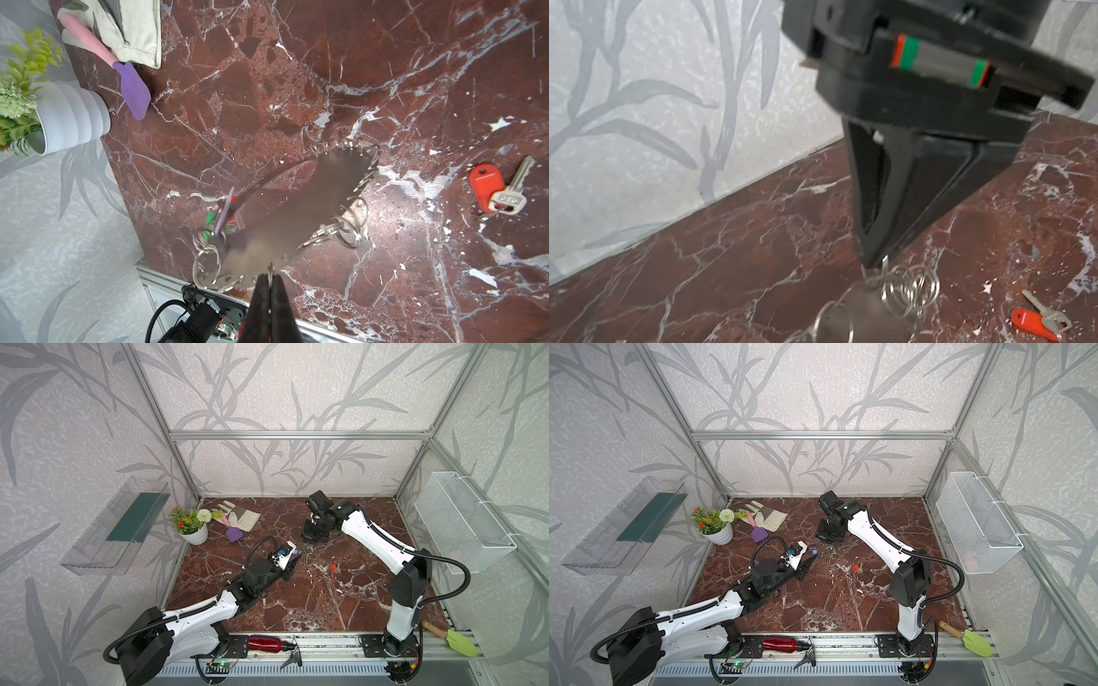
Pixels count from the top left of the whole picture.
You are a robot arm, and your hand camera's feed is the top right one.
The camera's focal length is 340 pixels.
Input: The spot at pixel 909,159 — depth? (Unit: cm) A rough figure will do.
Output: 10 centimeters.
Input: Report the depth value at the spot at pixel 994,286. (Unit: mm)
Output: 329 millimeters.
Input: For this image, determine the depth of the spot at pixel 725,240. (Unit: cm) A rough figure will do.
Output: 50 centimeters.
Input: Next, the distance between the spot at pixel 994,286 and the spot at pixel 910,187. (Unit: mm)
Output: 294 millimeters.
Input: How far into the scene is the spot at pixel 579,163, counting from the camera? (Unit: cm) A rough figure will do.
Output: 53 centimeters.
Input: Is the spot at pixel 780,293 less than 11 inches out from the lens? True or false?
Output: False.
